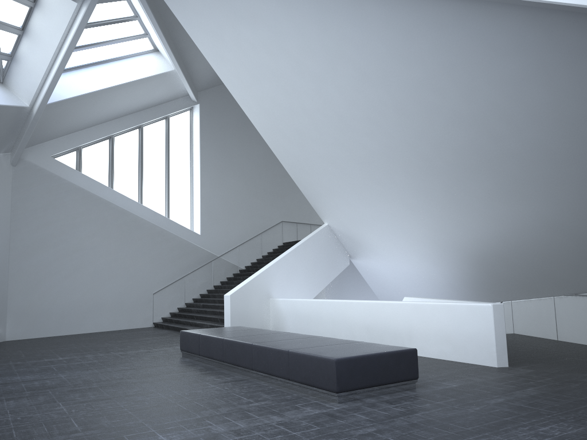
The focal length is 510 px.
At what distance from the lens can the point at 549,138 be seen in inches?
330

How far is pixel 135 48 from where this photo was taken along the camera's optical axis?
18610 mm

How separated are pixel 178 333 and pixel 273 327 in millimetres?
3503

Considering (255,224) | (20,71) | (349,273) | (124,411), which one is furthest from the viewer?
(349,273)

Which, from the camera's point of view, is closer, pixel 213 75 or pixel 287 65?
pixel 287 65

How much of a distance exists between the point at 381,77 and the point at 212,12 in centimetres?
482

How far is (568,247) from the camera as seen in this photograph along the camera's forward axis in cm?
1041

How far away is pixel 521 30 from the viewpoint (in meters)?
7.09

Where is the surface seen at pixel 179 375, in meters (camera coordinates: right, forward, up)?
(-1.99, 8.91, -2.73)

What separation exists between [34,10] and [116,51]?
4.42 metres

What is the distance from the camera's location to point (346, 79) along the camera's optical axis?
35.5ft

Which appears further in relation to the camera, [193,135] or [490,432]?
[193,135]

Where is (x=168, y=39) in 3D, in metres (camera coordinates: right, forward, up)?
(-4.19, 17.02, 6.06)

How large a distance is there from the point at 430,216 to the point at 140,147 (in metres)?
12.7

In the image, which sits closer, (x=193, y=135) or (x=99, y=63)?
(x=99, y=63)

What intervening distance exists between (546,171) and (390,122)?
3.35 m

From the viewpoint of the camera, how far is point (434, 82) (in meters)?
9.08

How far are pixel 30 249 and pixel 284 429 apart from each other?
1416cm

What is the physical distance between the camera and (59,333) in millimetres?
17102

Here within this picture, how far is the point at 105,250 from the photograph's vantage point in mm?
18608

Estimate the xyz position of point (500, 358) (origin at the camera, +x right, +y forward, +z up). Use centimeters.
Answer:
(361, 884, -242)

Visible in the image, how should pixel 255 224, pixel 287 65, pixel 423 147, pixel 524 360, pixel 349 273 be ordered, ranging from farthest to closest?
1. pixel 349 273
2. pixel 255 224
3. pixel 287 65
4. pixel 423 147
5. pixel 524 360

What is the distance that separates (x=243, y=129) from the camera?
24528 mm
